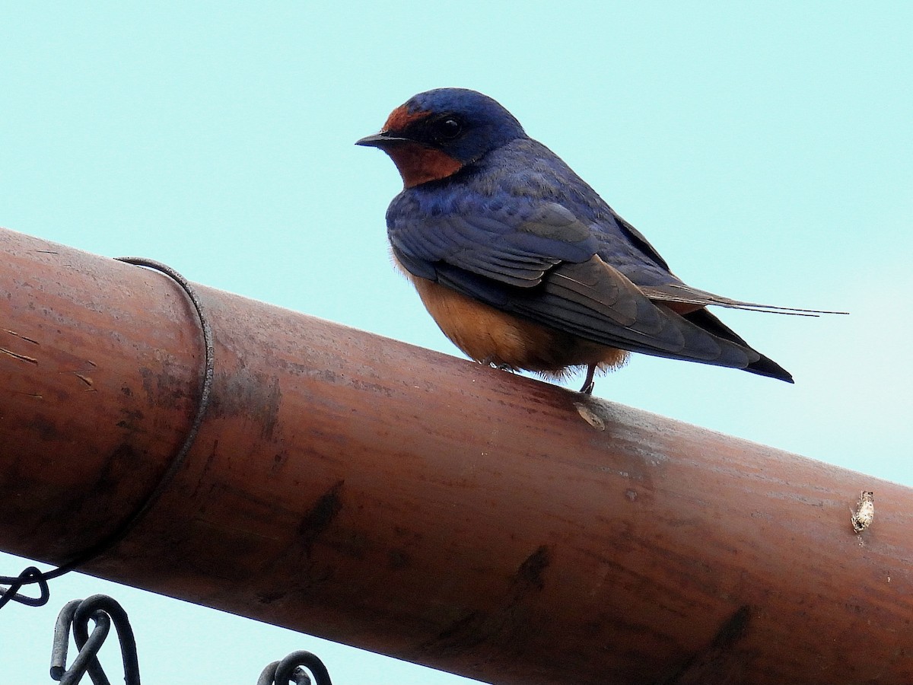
The camera is separated from the barn swallow at pixel (535,252) by 0.424 m.
Comparing point (812,479) with point (346,485), the object at greater depth is point (812,479).
The estimated depth of point (411,119) from the camera is 0.507 m.
The camera sees point (717,535) at a depth of 0.341 m.
Between point (411,119) and the barn swallow at pixel (535,252), the distance is 0.097 m.
